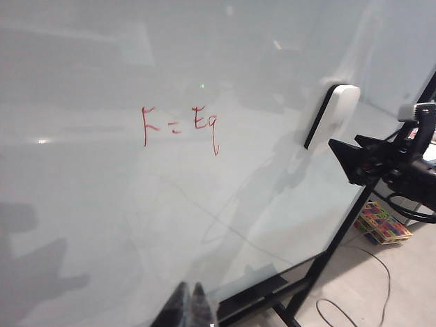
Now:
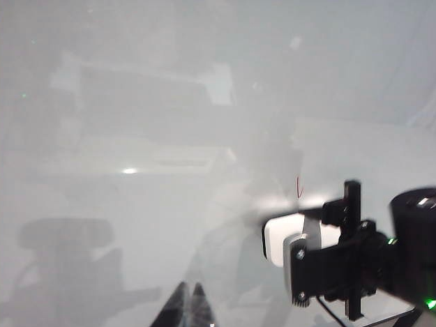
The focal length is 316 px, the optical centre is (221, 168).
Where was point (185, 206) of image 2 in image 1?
[106, 175]
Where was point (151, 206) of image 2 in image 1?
[65, 177]
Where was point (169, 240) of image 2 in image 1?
[91, 212]
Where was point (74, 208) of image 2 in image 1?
out of view
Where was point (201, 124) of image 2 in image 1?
[115, 84]
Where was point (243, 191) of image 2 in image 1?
[168, 155]
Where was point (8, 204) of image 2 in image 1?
out of view
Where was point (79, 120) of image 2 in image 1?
out of view
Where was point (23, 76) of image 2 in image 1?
out of view
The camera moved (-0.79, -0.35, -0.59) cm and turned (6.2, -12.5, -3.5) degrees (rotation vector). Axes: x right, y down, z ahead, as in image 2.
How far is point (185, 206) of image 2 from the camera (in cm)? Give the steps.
In image 1: (106, 175)
Lens distortion: small
Corrected for the turn = (106, 175) rotated by (-6.2, 12.5, 3.5) degrees = (178, 204)
Disparity in x = 178 − 185 = -7 px, too small to triangulate
Depth ≈ 36.8 cm
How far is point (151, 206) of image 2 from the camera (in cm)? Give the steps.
In image 1: (65, 177)
Lens distortion: small
Corrected for the turn = (65, 177) rotated by (-6.2, 12.5, 3.5) degrees = (142, 203)
Disparity in x = 142 − 151 = -9 px, too small to triangulate
Depth ≈ 34.9 cm
